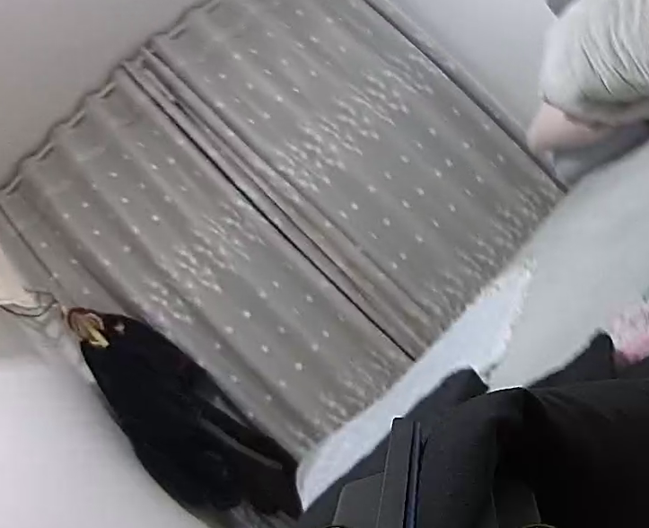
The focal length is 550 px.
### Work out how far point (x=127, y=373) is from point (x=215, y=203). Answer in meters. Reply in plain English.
Taking depth into account, point (x=127, y=373) and point (x=215, y=203) are 0.938 meters apart.

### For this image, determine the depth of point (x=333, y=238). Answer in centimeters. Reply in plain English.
The depth of point (x=333, y=238) is 274.5 centimeters.

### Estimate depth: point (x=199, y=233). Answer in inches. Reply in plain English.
The camera is separated from point (x=199, y=233) by 107.8 inches.

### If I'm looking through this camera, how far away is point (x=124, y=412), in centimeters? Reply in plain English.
Point (x=124, y=412) sits 242.5 centimeters from the camera.

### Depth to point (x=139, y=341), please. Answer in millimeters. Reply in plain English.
Point (x=139, y=341) appears at a camera distance of 2583 millimeters.

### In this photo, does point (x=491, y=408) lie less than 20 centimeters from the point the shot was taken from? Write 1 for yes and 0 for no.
1

